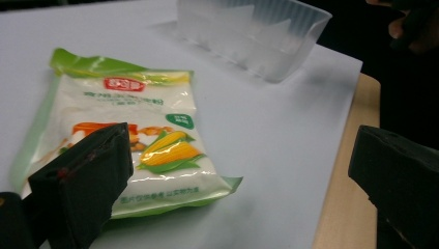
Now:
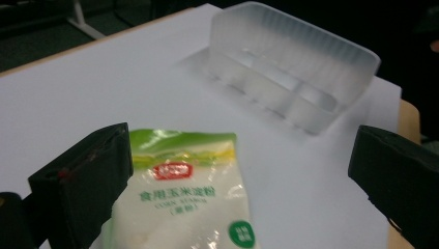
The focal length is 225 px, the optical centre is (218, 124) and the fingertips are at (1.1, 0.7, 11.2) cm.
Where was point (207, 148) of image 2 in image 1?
[161, 73]
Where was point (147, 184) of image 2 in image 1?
[95, 89]
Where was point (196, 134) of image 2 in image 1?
[154, 68]
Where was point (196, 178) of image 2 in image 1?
[146, 93]
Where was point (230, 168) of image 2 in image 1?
[182, 89]
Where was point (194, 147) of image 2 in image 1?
[148, 72]
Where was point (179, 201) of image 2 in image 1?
[123, 99]
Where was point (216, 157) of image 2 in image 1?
[170, 80]
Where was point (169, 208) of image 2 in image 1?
[111, 101]
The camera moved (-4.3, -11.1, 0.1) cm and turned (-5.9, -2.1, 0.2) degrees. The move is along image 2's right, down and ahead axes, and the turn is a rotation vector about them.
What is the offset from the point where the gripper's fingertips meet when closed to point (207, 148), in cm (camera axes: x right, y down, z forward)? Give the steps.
Same point in image 1: (161, 73)
Lens distortion: small
Corrected for the turn = (161, 73) rotated by (5.9, 2.1, -0.2) degrees = (168, 49)
Shift in y = 49 - 148 = -99 px
Pixels from centre = 49 - 124 = -75 px
Depth = (focal length * move down - pixels from centre * move ahead) / shift = (225 * (-11.1) - (-75) * 0.1) / (-99) = (-2497.5 - (-7.5)) / (-99) = -2490 / (-99) = 25.2 cm
Right of the camera = (x - centre x) * depth / focal length = (207 - 218) * 25.2 / 225 = -1.2 cm
Down from the camera = (y - centre y) * depth / focal length = (148 - 124) * 25.2 / 225 = 2.7 cm
From the fingertips = (right, down, depth) - fingertips = (-1.2, 2.7, 25.2) - (1.1, 0.7, 11.2) = (-2.3, 2.0, 14.0) cm
Between the fingers? no
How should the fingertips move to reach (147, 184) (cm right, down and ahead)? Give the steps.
Same point in image 1: (95, 89)
Lens distortion: small
Corrected for the turn = (95, 89) rotated by (5.9, 2.1, -0.2) degrees = (103, 66)
Shift in y = 66 - 184 = -118 px
Pixels from centre = 66 - 124 = -58 px
Depth = (focal length * move down - pixels from centre * move ahead) / shift = (225 * (-11.1) - (-58) * 0.1) / (-118) = (-2497.5 - (-5.8)) / (-118) = -2491.7 / (-118) = 21.1 cm
Right of the camera = (x - centre x) * depth / focal length = (147 - 218) * 21.1 / 225 = -6.7 cm
Down from the camera = (y - centre y) * depth / focal length = (184 - 124) * 21.1 / 225 = 5.6 cm
From the fingertips = (right, down, depth) - fingertips = (-6.7, 5.6, 21.1) - (1.1, 0.7, 11.2) = (-7.8, 4.9, 9.9) cm
Between the fingers? no
